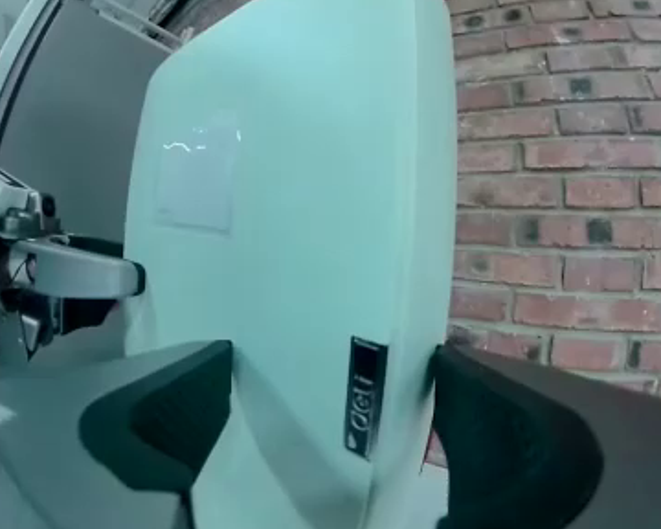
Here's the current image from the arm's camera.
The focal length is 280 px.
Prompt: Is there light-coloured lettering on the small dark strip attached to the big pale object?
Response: Yes, there is

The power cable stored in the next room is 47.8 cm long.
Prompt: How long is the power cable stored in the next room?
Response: The power cable is 47.8 cm long.

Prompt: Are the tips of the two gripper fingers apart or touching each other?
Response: Apart

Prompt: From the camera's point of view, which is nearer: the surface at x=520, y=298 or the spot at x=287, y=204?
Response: spot at x=287, y=204

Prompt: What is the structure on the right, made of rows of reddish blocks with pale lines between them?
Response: Wall

